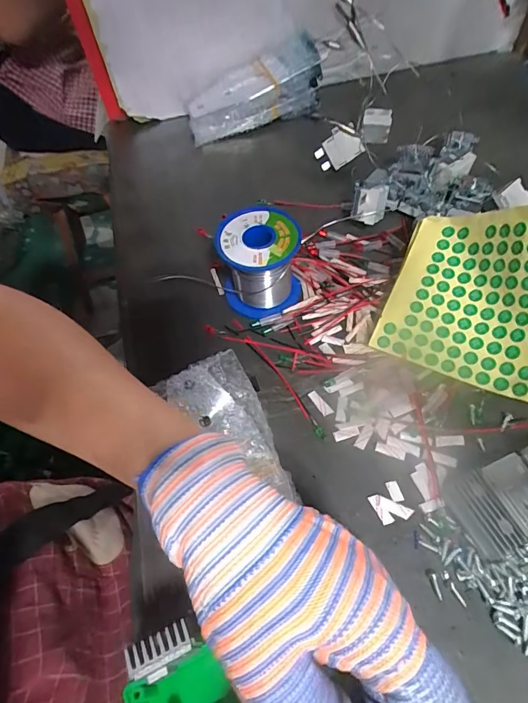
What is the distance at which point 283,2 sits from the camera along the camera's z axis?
0.599 metres

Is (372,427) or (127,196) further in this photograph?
(127,196)

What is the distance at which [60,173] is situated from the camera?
991 millimetres

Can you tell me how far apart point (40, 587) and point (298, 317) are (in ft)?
0.919

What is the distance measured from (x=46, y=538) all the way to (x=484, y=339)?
371 millimetres

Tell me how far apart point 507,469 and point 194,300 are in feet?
0.892

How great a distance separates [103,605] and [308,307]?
306 millimetres

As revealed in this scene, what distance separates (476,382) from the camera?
29.6 centimetres

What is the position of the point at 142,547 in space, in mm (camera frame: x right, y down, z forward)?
(-76, 123, 258)

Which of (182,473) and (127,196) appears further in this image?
(127,196)

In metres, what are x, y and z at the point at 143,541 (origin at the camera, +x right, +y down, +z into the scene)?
(-0.076, 0.119, 0.260)

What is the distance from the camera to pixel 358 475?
0.891ft

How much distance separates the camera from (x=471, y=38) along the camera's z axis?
0.561 meters

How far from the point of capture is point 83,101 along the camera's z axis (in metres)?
0.933

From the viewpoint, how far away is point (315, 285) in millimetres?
360

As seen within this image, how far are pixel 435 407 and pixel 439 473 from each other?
47 millimetres

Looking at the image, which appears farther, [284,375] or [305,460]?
[284,375]

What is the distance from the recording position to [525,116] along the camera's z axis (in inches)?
18.81

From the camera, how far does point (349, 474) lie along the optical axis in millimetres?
272

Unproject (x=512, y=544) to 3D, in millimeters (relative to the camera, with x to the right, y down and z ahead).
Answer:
(143, 111, 238)

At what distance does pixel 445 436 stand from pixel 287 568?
0.600 ft

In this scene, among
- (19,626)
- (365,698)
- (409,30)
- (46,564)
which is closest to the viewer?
(365,698)

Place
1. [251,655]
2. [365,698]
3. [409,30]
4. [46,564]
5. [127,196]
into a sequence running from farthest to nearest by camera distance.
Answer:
[409,30]
[127,196]
[46,564]
[365,698]
[251,655]
